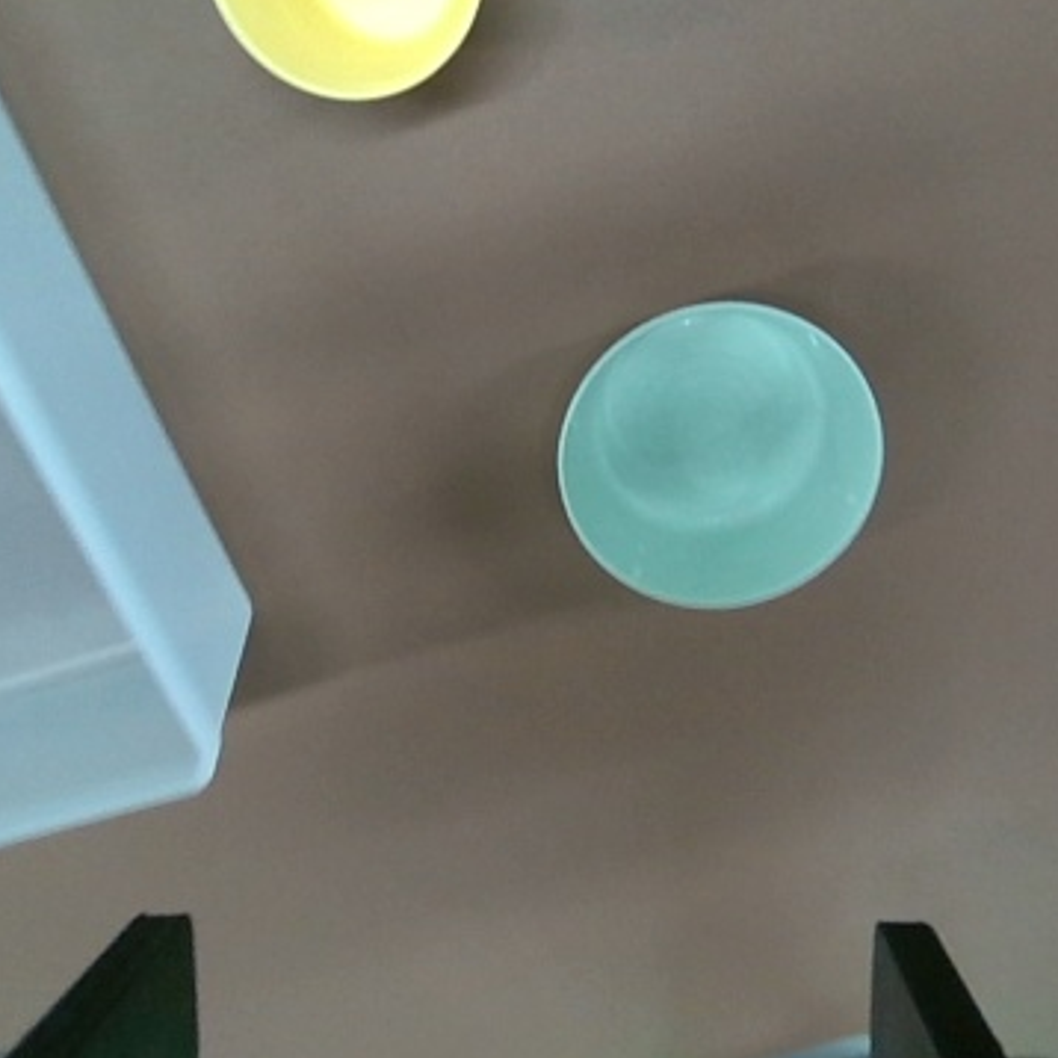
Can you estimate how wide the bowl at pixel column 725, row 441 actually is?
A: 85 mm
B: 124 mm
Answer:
B
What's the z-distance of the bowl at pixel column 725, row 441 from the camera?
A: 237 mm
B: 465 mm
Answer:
B
